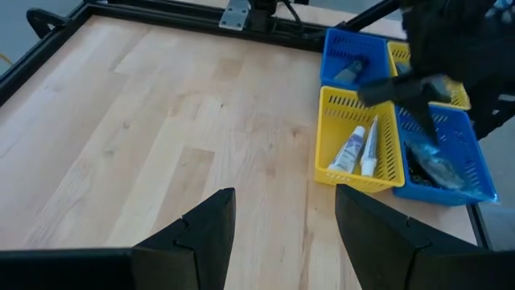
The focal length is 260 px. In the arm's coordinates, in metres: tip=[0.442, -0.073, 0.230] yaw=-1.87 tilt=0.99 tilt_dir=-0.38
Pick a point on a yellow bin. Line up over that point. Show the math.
Yellow bin: at (344, 113)
Spot straight below the gripper: (246, 286)
Error right in the picture ≈ 0.151 m
Error up in the picture ≈ 0.250 m
Picture right, in the arm's axes = (cos(yaw), sin(yaw)) = (cos(-1.87), sin(-1.87)) = (-0.295, -0.956)
Picture up, in the arm's axes = (-sin(yaw), cos(yaw)) = (0.956, -0.295)
Move = error right * picture right + error up * picture up = 0.151 * (-0.295, -0.956) + 0.250 * (0.956, -0.295) = (0.194, -0.218) m
New position = tip + move = (0.442, -0.073) + (0.194, -0.218) = (0.636, -0.291) m
Length of the move = sqrt(0.194^2 + (-0.218)^2) = 0.292 m
Lined up before moving (within 0.02 m)? 0.292 >= 0.02, so no
